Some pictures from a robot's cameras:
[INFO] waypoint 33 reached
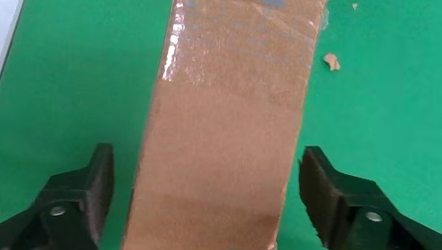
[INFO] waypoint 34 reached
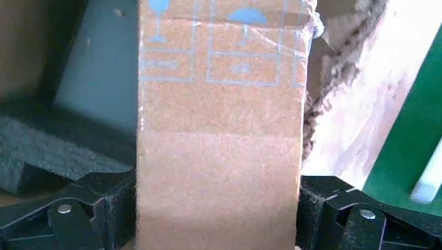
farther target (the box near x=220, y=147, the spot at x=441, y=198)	The spot at x=441, y=198
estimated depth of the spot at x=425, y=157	124 cm
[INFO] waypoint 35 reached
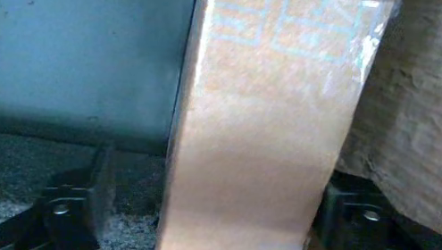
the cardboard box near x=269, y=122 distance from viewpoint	12 cm
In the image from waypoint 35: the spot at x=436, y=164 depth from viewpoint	16 cm
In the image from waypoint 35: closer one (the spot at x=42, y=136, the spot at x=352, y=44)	The spot at x=352, y=44
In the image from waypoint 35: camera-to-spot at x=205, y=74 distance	11 cm
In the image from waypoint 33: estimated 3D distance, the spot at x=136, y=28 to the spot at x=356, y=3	21 cm
